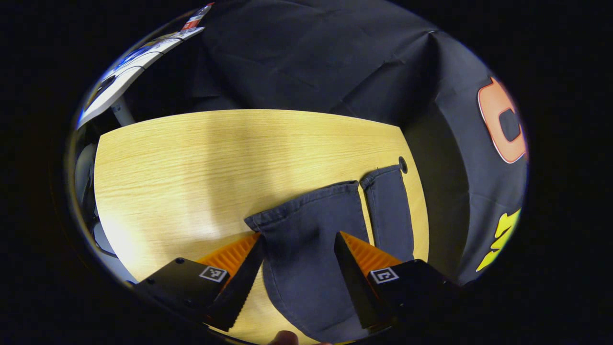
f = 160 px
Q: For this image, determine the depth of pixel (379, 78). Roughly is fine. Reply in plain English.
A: From the lens, pixel (379, 78) is about 19 inches away.
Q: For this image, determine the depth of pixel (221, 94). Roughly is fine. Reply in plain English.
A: From the lens, pixel (221, 94) is about 25 inches away.
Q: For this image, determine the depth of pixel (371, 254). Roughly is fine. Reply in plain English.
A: From the lens, pixel (371, 254) is about 4 inches away.
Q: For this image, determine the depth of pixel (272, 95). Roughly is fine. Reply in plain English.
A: From the lens, pixel (272, 95) is about 26 inches away.
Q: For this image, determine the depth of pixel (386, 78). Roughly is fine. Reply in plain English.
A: From the lens, pixel (386, 78) is about 18 inches away.
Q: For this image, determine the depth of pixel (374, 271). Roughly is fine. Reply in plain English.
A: From the lens, pixel (374, 271) is about 3 inches away.
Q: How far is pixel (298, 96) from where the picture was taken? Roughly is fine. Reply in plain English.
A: Pixel (298, 96) appears at a camera distance of 25 inches.
